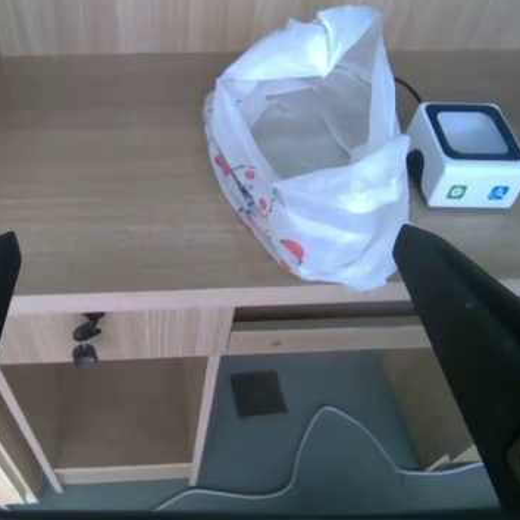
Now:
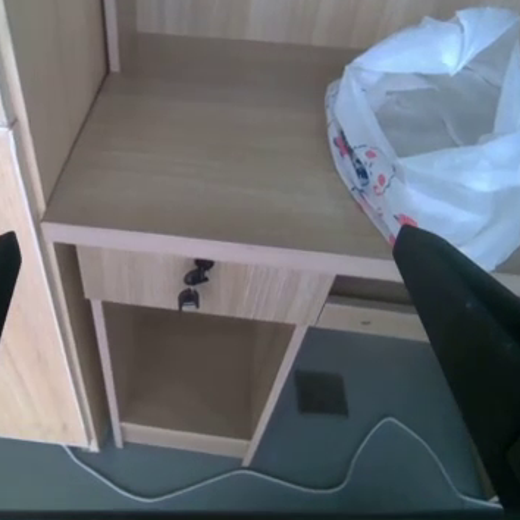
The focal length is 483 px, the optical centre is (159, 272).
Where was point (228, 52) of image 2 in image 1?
[101, 69]
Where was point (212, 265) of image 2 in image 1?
[102, 315]
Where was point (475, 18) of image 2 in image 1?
[336, 18]
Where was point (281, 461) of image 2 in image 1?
[227, 473]
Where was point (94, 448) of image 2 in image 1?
[32, 500]
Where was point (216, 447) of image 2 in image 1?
[159, 473]
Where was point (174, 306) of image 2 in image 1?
[71, 362]
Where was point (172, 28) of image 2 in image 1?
[39, 49]
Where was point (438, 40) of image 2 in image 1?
[304, 43]
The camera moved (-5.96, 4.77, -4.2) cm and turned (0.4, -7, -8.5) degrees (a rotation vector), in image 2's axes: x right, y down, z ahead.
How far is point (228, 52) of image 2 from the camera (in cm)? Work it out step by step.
Match in image 1: (101, 69)
Lens distortion: small
Without the rotation = (101, 69) rotated by (-0.4, 7, 8.5) degrees = (190, 72)
Disparity in x = 190 - 228 = -38 px
Pixels from centre = 190 - 159 = 31 px
Depth = (focal length · move right - pixels from centre · move ahead) / disparity = (483 · (-5.96) - 31 · (-4.2)) / (-38) = (-2878.68 - (-130.2)) / (-38) = -2748.48 / (-38) = 72.3 cm
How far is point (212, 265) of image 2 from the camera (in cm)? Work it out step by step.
Match in image 1: (102, 315)
Lens distortion: small
Without the rotation = (102, 315) rotated by (-0.4, 7, 8.5) degrees = (155, 314)
Disparity in x = 155 - 212 = -57 px
Pixels from centre = 155 - 159 = -4 px
Depth = (focal length · move right - pixels from centre · move ahead) / disparity = (483 · (-5.96) - (-4) · (-4.2)) / (-57) = (-2878.68 - 16.8) / (-57) = -2895.48 / (-57) = 50.8 cm
